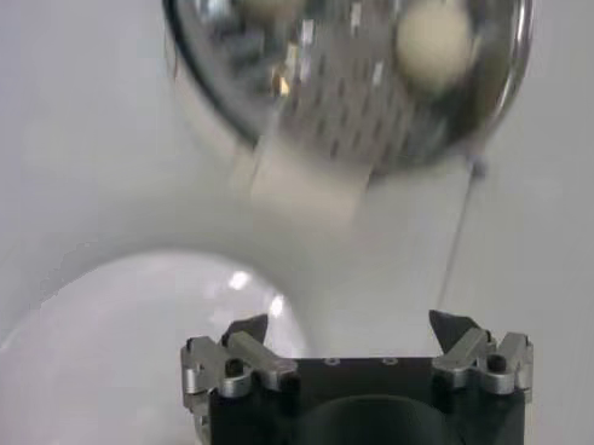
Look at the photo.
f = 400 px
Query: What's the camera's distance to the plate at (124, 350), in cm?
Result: 42.5
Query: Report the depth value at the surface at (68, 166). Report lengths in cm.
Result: 41.0
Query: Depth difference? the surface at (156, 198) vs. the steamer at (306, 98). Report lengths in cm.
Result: 10.4
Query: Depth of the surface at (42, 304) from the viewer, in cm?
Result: 39.4
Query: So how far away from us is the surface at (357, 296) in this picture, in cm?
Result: 52.2
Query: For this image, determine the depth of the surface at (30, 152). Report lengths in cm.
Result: 40.0
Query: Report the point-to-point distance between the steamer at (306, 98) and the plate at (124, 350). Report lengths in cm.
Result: 31.1
